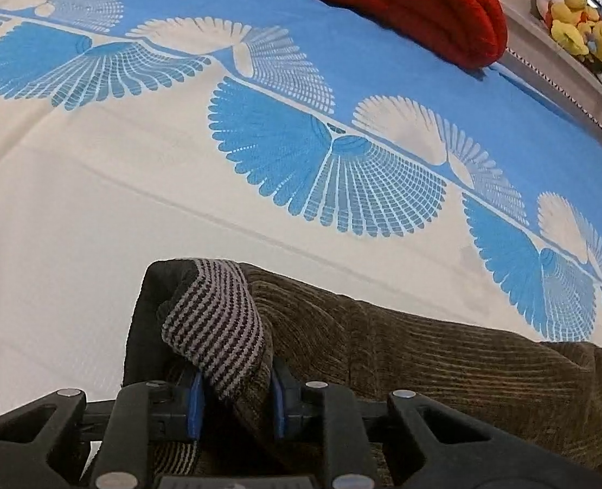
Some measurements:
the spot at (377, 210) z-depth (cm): 38.3
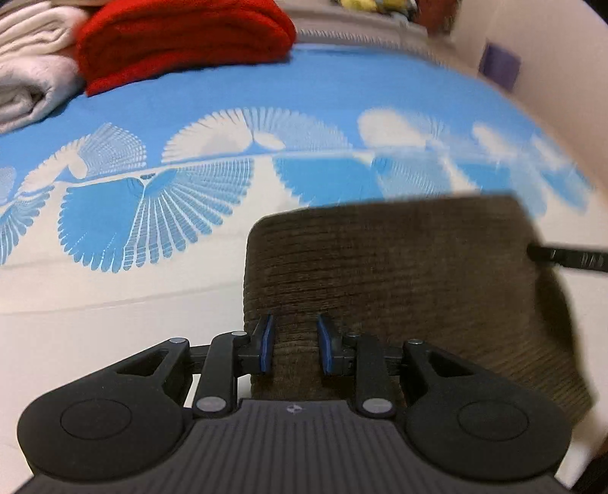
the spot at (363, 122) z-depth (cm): 45.7
